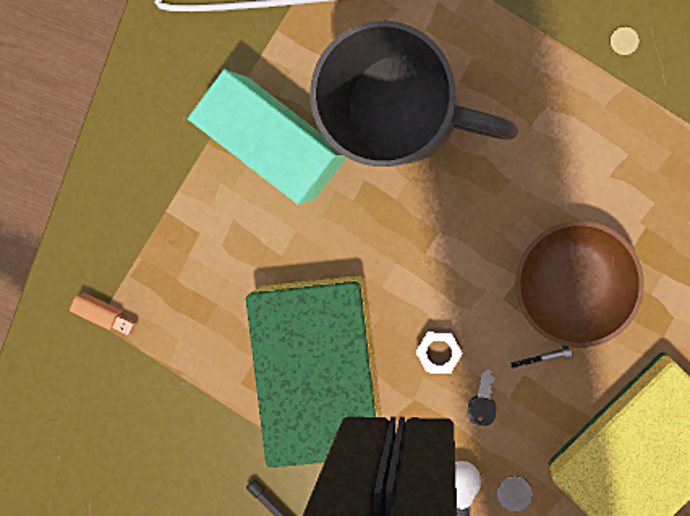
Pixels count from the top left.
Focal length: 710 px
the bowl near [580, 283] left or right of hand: right
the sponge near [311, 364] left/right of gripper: left
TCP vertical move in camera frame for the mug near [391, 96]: up
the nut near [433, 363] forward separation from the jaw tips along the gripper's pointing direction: 30 cm
